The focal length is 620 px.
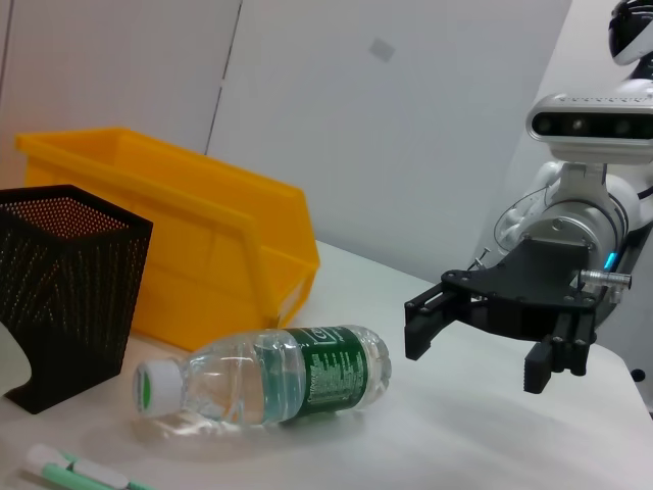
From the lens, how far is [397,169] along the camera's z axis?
839 millimetres

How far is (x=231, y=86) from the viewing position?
85.8 centimetres

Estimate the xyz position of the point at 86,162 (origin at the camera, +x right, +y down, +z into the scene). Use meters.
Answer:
(-0.160, -0.058, 0.429)

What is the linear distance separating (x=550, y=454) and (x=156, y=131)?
53.7 centimetres

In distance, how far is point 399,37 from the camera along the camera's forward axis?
2.618ft

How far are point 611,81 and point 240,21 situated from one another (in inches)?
72.92

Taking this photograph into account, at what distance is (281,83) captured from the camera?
84.3 centimetres

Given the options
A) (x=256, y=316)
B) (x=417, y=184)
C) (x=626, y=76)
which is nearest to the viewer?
(x=256, y=316)

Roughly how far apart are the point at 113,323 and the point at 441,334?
14.67 inches

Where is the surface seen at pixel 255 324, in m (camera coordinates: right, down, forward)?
(-0.046, 0.054, 0.441)

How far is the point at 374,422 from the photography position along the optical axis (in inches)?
17.91

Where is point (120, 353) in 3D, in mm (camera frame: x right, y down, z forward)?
(-130, 69, 408)

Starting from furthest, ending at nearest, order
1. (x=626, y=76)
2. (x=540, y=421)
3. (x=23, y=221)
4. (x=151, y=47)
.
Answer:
(x=626, y=76) > (x=151, y=47) > (x=540, y=421) > (x=23, y=221)

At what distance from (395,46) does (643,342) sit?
161.4 cm

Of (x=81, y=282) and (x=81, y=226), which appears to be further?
(x=81, y=226)

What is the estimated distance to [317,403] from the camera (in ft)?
1.316

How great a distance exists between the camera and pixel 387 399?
0.492 m

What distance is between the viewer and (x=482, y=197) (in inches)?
32.42

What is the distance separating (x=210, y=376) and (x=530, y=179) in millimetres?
2190

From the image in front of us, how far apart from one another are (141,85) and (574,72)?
2016mm

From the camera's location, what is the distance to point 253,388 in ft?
1.228

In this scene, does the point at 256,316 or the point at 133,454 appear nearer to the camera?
the point at 133,454

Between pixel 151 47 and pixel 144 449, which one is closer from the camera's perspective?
pixel 144 449
